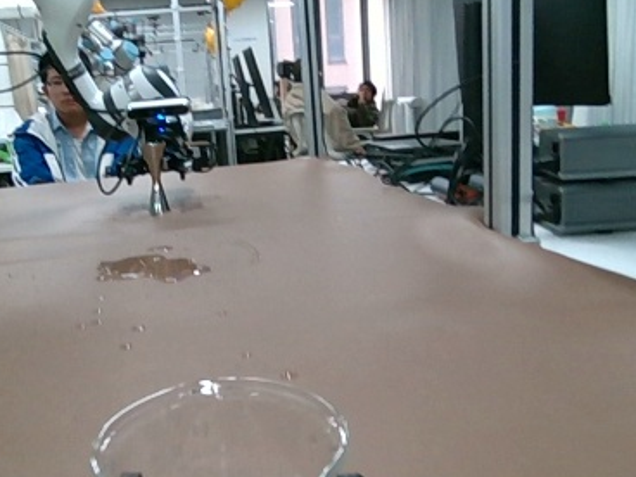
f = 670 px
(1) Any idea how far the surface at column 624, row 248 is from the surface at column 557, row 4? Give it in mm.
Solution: About 498 mm apart.
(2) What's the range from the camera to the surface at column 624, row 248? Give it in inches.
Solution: Roughly 29.9 in.
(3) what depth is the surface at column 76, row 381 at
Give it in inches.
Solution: 17.7 in, roughly.
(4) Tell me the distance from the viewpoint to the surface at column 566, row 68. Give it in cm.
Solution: Roughly 110.4 cm from the viewpoint.
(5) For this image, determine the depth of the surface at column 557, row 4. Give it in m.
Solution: The surface at column 557, row 4 sits about 1.081 m away.
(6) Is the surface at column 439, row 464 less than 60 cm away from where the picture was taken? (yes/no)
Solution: Yes
